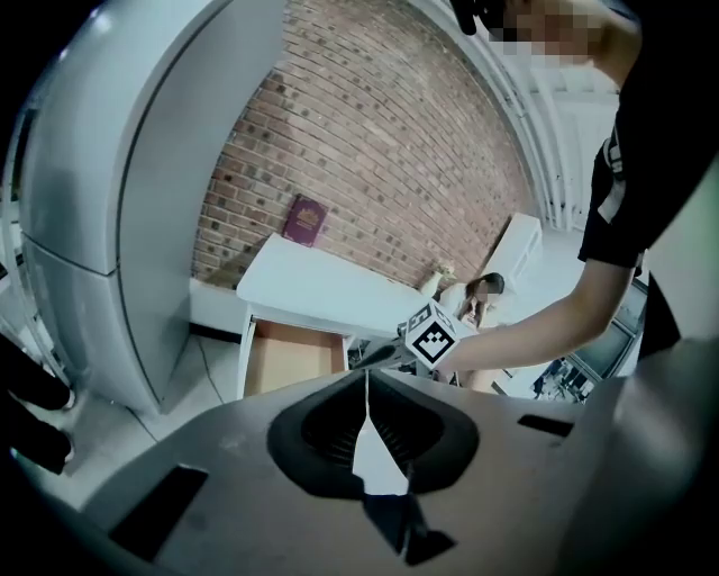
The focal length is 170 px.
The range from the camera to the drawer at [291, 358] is 51.0 cm.
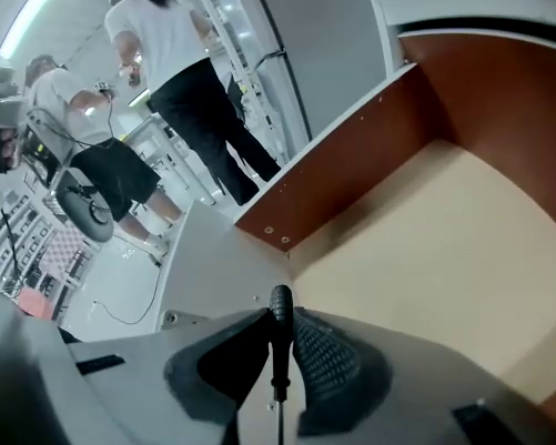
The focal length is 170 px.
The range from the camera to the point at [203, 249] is 15.9 cm.
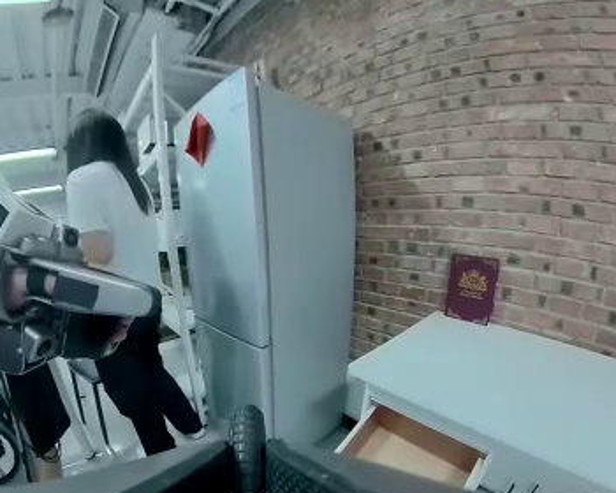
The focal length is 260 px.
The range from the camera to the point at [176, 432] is 104.1 cm.
